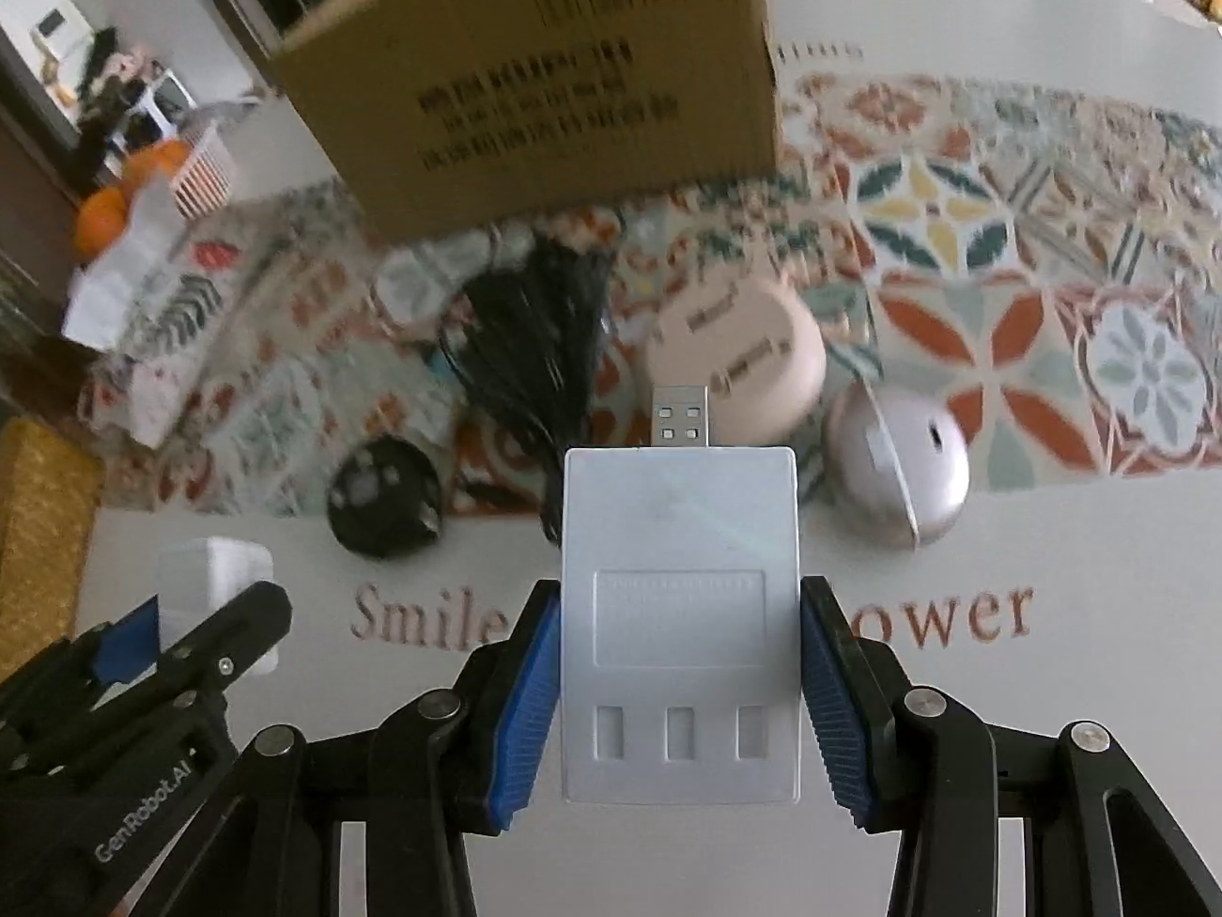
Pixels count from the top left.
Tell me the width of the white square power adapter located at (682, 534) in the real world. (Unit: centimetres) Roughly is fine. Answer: 5
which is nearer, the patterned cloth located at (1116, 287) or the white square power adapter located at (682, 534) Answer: white square power adapter
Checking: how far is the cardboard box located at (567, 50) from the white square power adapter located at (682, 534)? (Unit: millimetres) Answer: 211
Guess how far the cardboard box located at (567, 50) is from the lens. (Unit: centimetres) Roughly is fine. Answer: 20
